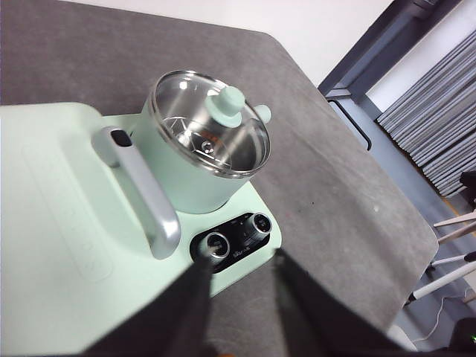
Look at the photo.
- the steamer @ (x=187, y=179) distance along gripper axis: 23.8 centimeters
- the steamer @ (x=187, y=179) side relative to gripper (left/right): left
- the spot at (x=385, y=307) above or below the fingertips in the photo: below
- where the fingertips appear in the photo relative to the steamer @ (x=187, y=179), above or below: below
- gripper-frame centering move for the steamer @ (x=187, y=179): left: 6.3 centimeters; down: 5.8 centimeters
